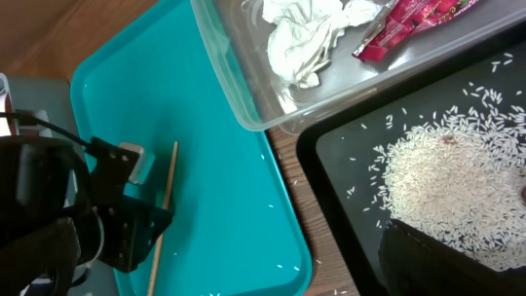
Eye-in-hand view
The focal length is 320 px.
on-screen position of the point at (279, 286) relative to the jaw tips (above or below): below
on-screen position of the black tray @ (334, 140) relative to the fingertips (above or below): above
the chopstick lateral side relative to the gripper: left
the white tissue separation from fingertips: 29.0 centimetres
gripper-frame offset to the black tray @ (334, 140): right 11.2 centimetres / down 8.8 centimetres / forward 22.4 centimetres
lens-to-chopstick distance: 43.6 centimetres
